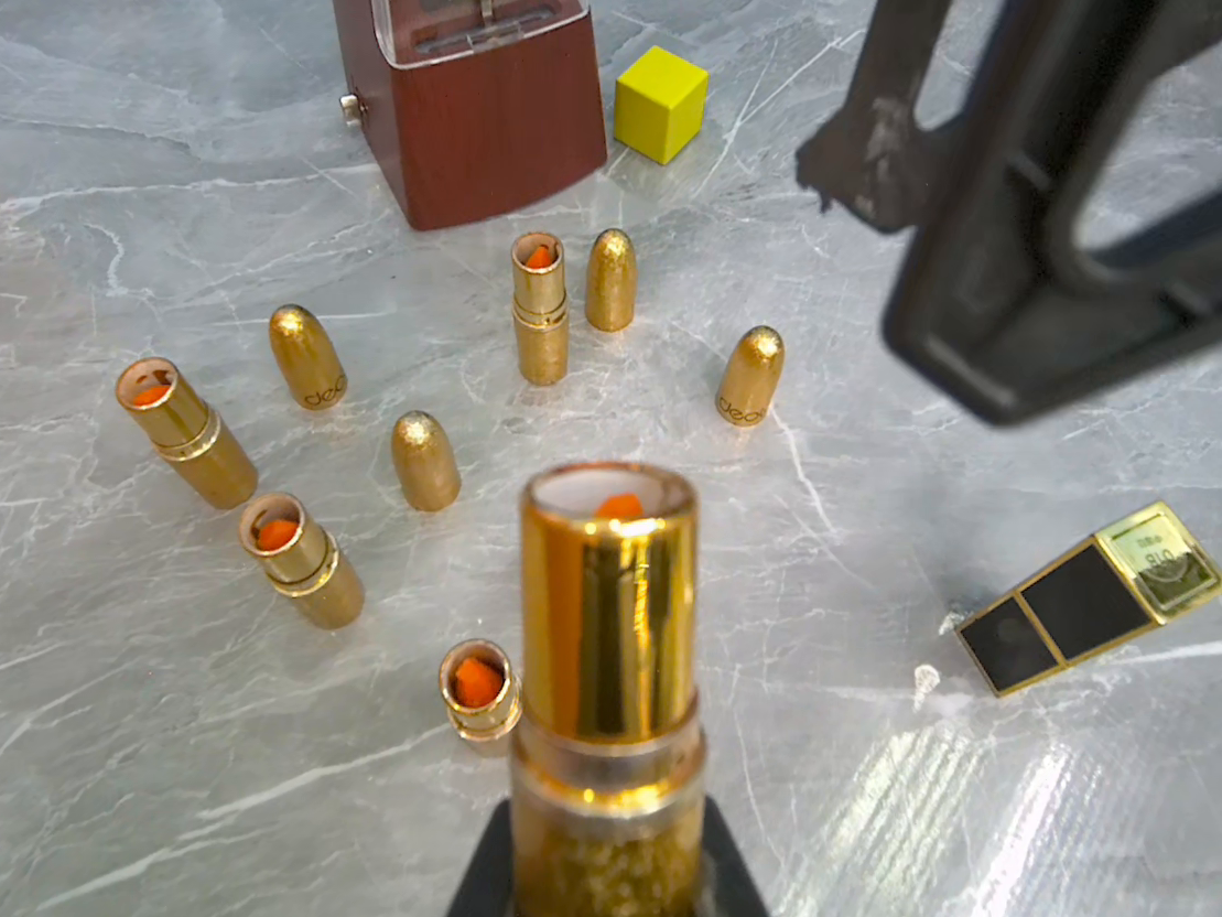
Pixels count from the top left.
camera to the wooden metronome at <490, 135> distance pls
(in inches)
11.3 in.
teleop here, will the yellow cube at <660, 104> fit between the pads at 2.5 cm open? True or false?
False.
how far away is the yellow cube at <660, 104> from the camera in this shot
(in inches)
12.3 in.
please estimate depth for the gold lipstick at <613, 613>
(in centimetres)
6.2 cm.
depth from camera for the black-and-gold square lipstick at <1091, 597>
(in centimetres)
18.2 cm.
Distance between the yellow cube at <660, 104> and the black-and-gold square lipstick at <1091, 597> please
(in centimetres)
23.1 cm.
